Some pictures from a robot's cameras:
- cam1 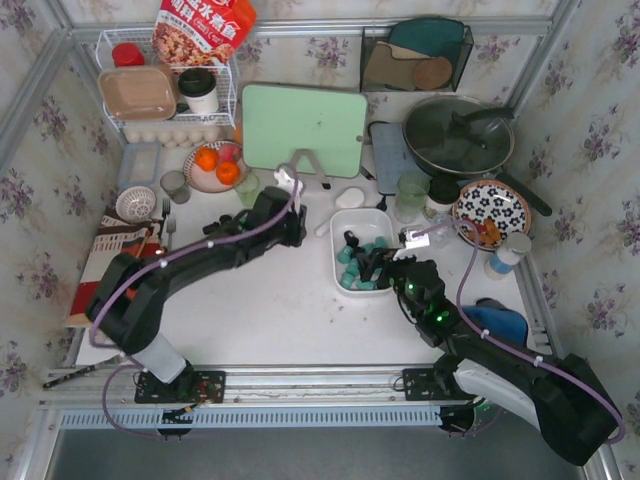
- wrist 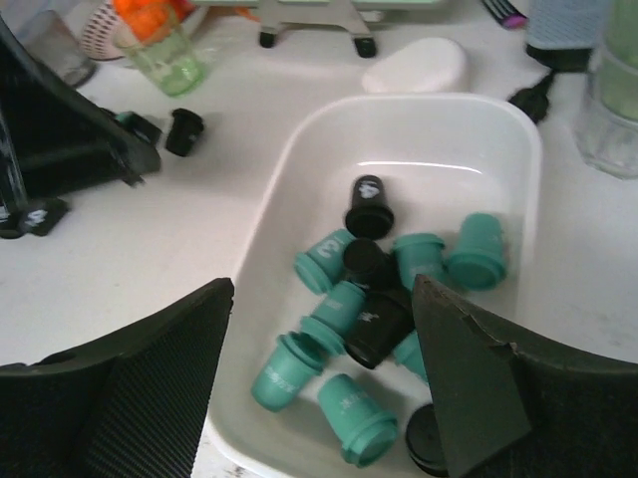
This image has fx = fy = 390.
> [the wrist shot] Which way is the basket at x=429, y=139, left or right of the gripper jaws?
right
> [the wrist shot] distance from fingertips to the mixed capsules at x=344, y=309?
10.6 centimeters
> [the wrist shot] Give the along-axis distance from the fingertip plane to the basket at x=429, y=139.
16.2 centimeters
